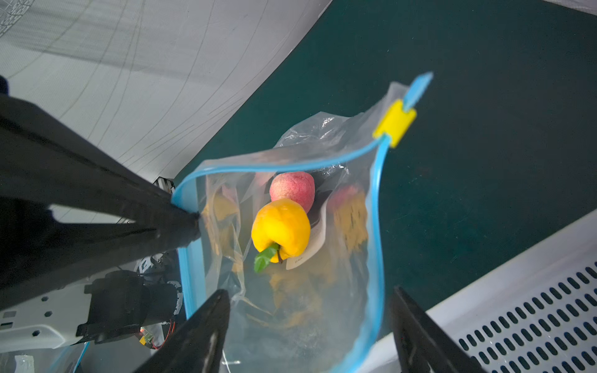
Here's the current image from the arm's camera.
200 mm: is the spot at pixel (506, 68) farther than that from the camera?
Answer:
Yes
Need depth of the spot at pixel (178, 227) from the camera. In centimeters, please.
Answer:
Approximately 9.5 cm
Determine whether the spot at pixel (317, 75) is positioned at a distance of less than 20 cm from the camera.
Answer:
No
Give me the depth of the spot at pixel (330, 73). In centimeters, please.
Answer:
Approximately 45.2 cm
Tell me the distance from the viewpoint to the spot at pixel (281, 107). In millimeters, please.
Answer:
Approximately 480 mm
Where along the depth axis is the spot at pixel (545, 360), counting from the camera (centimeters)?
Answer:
Approximately 20.8 cm
